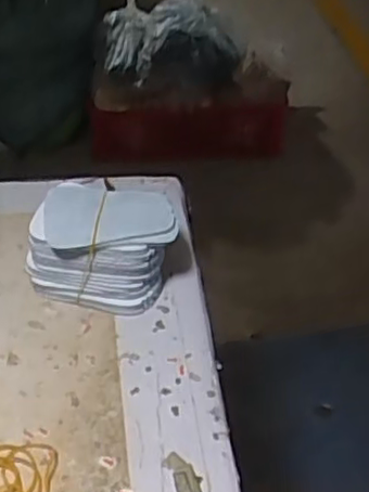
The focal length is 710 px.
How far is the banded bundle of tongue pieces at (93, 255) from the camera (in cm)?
55.0
